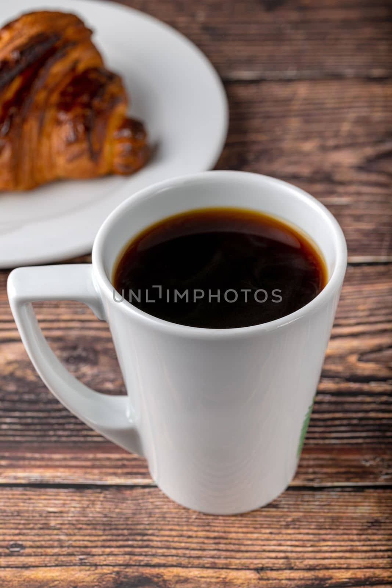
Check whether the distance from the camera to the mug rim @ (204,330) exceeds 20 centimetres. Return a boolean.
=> true
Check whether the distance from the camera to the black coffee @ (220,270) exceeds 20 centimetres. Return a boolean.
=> true
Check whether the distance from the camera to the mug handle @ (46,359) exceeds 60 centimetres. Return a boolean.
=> false
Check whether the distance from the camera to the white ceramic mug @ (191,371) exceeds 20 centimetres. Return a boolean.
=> true
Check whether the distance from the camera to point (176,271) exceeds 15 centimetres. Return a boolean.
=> true
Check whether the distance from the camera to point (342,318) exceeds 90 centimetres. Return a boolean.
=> false
